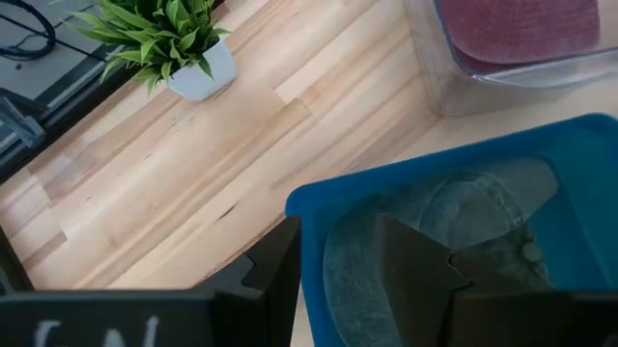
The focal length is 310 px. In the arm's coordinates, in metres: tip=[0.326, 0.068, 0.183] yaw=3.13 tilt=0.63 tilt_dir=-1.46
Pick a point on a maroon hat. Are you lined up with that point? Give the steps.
Maroon hat: at (507, 32)
Going straight down, the gripper lands at: (341, 250)
Error right in the image ≈ 0.126 m
Error up in the image ≈ 0.151 m
Image right, in the arm's axes = (cos(yaw), sin(yaw)) = (cos(3.13), sin(3.13)) = (-1.000, 0.012)
Image up, in the arm's axes = (-sin(yaw), cos(yaw)) = (-0.012, -1.000)
Move = error right * image right + error up * image up = 0.126 * (-1.000, 0.012) + 0.151 * (-0.012, -1.000) = (-0.128, -0.149) m
Goal = tip + move = (0.326, 0.068) + (-0.128, -0.149) = (0.198, -0.081) m
Length of the move = sqrt((-0.128)^2 + (-0.149)^2) = 0.196 m
Lined up (within 0.02 m)? 0.196 >= 0.02, so no
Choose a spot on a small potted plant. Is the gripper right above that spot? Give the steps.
Small potted plant: at (168, 35)
Going straight down, the gripper lands at: (341, 250)
Error right in the image ≈ -0.125 m
Error up in the image ≈ 0.156 m
Image right, in the arm's axes = (cos(yaw), sin(yaw)) = (cos(3.13), sin(3.13)) = (-1.000, 0.012)
Image up, in the arm's axes = (-sin(yaw), cos(yaw)) = (-0.012, -1.000)
Move = error right * image right + error up * image up = -0.125 * (-1.000, 0.012) + 0.156 * (-0.012, -1.000) = (0.123, -0.158) m
Goal = tip + move = (0.326, 0.068) + (0.123, -0.158) = (0.449, -0.090) m
Length of the move = sqrt(0.123^2 + (-0.158)^2) = 0.200 m
Lined up (within 0.02 m)? 0.200 >= 0.02, so no
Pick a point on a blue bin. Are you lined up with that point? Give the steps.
Blue bin: at (574, 226)
Going straight down, the gripper lands at: (341, 250)
Error right in the image ≈ 0.207 m
Error up in the image ≈ 0.019 m
Image right, in the arm's axes = (cos(yaw), sin(yaw)) = (cos(3.13), sin(3.13)) = (-1.000, 0.012)
Image up, in the arm's axes = (-sin(yaw), cos(yaw)) = (-0.012, -1.000)
Move = error right * image right + error up * image up = 0.207 * (-1.000, 0.012) + 0.019 * (-0.012, -1.000) = (-0.207, -0.017) m
Goal = tip + move = (0.326, 0.068) + (-0.207, -0.017) = (0.119, 0.051) m
Length of the move = sqrt((-0.207)^2 + (-0.017)^2) = 0.208 m
Lined up (within 0.02 m)? 0.208 >= 0.02, so no
